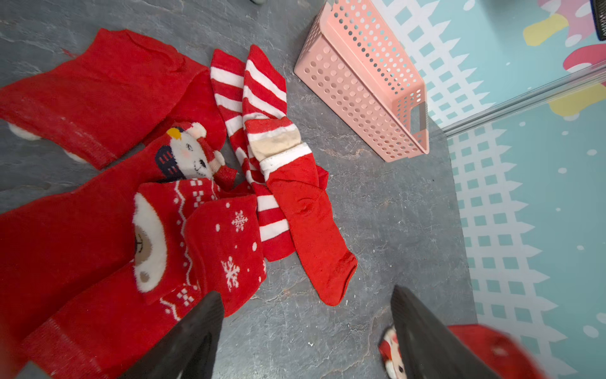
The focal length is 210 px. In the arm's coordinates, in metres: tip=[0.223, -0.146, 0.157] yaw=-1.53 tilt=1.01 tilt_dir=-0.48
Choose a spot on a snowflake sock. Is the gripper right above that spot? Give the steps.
Snowflake sock: pixel (222, 226)
Spot straight below the gripper: (230, 289)
Error right in the picture ≈ -0.013 m
Error up in the picture ≈ 0.044 m
Picture right, in the arm's axes = (cos(yaw), sin(yaw)) = (cos(-1.53), sin(-1.53)) = (0.041, -0.999)
Picture up, in the arm's axes = (-sin(yaw), cos(yaw)) = (0.999, 0.041)
Move = error right · picture right + error up · picture up = -0.013 · (0.041, -0.999) + 0.044 · (0.999, 0.041) = (0.043, 0.015) m
Goal = tip + move = (0.223, -0.146) + (0.043, 0.015) = (0.266, -0.131) m
Distance to move = √(0.043² + 0.015²) = 0.046 m
Lined up (within 0.02 m)? 0.046 ≥ 0.02, so no
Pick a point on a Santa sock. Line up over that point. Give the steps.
Santa sock: pixel (93, 104)
Spot straight below the gripper: (230, 289)
Error right in the picture ≈ -0.112 m
Error up in the picture ≈ 0.126 m
Picture right, in the arm's axes = (cos(yaw), sin(yaw)) = (cos(-1.53), sin(-1.53)) = (0.041, -0.999)
Picture up, in the arm's axes = (-sin(yaw), cos(yaw)) = (0.999, 0.041)
Move = error right · picture right + error up · picture up = -0.112 · (0.041, -0.999) + 0.126 · (0.999, 0.041) = (0.121, 0.117) m
Goal = tip + move = (0.223, -0.146) + (0.121, 0.117) = (0.344, -0.029) m
Distance to move = √(0.121² + 0.117²) = 0.168 m
Lined up before the move (within 0.02 m)? 0.168 ≥ 0.02, so no
